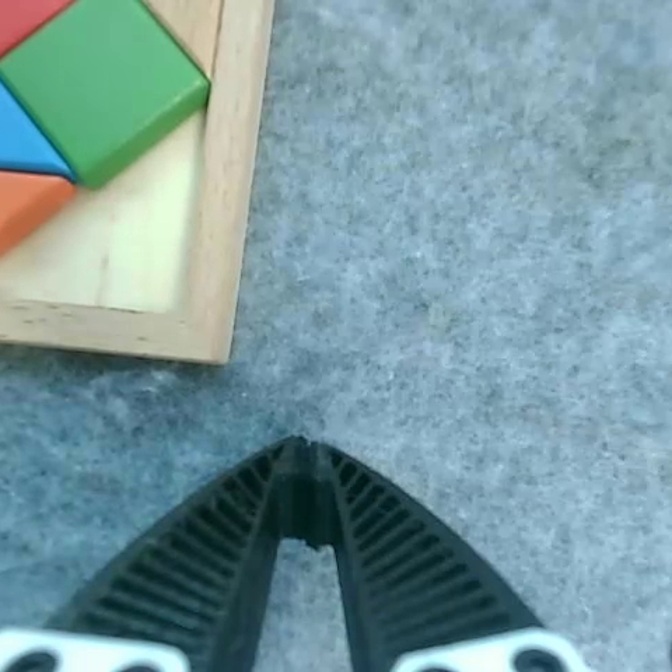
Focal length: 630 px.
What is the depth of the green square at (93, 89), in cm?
13.6
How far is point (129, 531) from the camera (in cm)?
13.5
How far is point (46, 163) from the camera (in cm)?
13.6
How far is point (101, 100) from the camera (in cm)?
13.8
